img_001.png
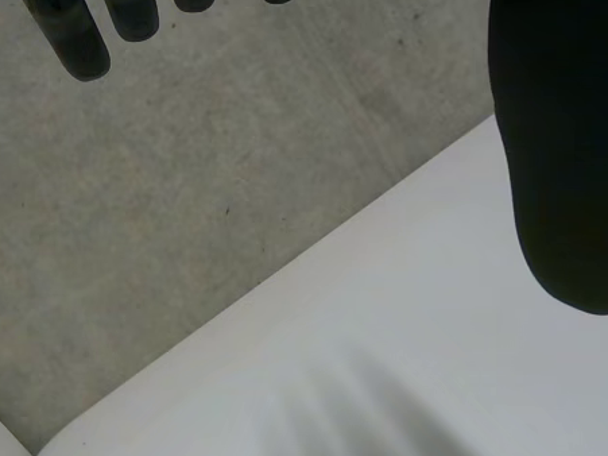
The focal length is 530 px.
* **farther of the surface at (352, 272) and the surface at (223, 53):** surface at (223, 53)
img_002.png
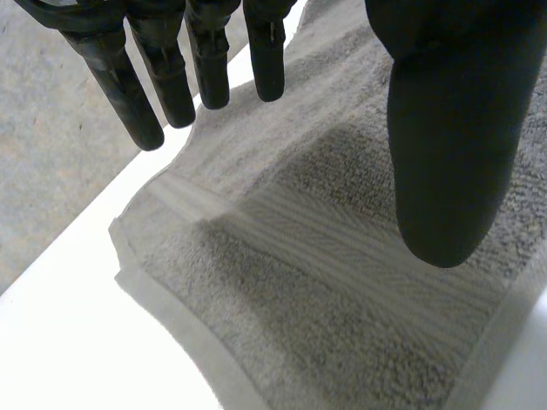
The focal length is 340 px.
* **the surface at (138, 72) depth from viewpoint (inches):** 23.9
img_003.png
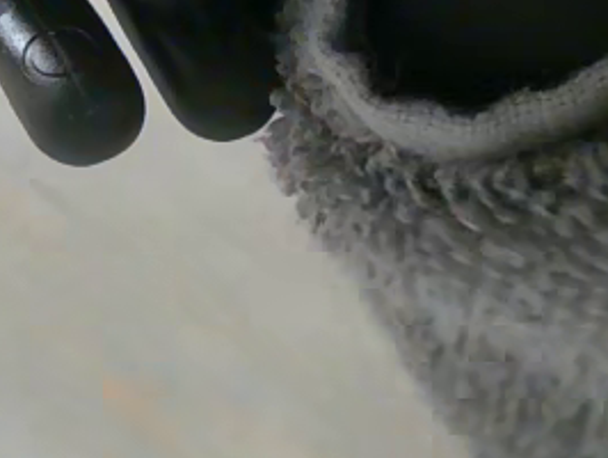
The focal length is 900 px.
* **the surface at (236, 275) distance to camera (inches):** 23.4
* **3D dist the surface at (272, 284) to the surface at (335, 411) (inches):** 3.5
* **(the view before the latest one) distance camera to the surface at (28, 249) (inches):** 23.3
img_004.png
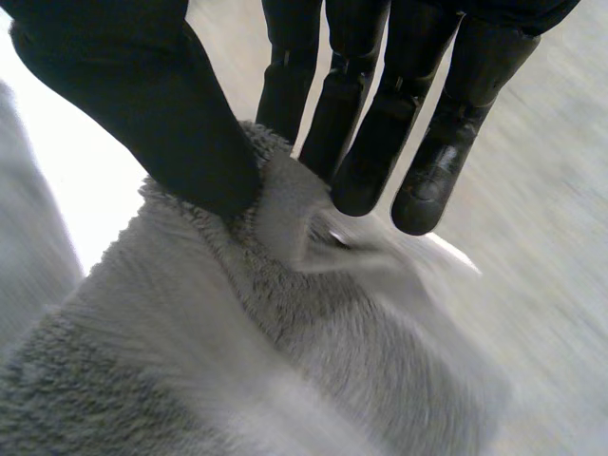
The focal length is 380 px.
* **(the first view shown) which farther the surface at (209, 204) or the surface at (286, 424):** surface at (209, 204)
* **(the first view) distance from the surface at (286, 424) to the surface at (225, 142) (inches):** 14.5
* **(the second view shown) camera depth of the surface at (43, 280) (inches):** 19.4
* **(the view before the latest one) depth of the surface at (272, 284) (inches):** 23.1
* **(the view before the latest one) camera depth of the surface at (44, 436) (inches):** 23.8
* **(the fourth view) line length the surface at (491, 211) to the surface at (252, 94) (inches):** 18.3
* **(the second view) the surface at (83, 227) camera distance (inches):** 21.5
